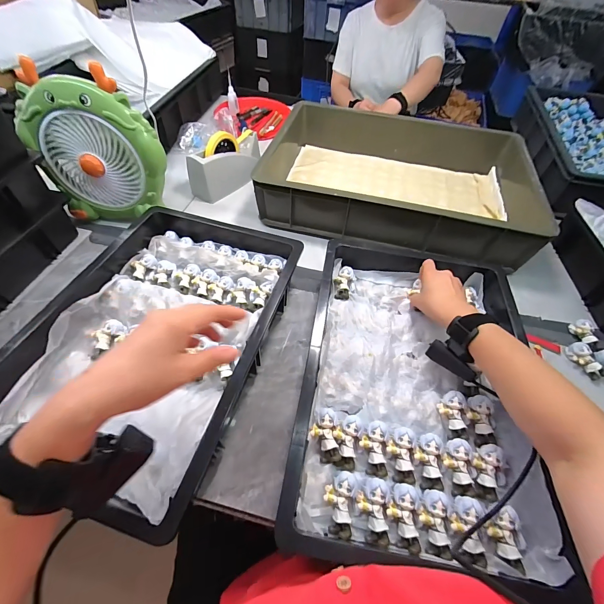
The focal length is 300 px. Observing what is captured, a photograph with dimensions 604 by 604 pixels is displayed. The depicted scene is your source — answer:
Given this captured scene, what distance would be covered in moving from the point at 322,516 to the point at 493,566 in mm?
188

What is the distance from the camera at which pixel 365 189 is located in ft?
2.551

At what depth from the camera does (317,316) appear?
454 millimetres

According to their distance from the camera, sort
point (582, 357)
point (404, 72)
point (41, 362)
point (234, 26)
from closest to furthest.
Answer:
point (41, 362)
point (582, 357)
point (404, 72)
point (234, 26)

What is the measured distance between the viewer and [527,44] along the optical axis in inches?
55.29

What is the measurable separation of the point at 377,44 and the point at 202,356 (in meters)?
1.227

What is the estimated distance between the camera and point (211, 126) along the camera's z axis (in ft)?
2.929

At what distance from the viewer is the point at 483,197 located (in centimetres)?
76.3

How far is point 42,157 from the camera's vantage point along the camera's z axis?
58.9cm

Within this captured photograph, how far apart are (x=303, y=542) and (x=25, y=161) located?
2.357ft

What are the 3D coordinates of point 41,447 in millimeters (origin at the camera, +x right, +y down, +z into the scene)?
(-168, 94, 193)

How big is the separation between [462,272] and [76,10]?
128.4cm

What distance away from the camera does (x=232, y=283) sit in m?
0.535

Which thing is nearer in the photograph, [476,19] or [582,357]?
[582,357]

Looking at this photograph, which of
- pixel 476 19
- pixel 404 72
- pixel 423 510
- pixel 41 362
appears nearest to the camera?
pixel 423 510

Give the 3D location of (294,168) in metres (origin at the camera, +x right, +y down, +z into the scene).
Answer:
(-0.022, -0.379, 0.851)

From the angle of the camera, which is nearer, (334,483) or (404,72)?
(334,483)

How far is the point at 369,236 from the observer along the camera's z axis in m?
0.667

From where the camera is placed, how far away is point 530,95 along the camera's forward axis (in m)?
0.813

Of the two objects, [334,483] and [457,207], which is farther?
[457,207]

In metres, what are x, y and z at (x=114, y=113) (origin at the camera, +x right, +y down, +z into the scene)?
(-0.326, -0.328, 0.521)

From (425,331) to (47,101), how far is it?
0.763 m

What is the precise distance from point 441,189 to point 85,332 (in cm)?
83.3
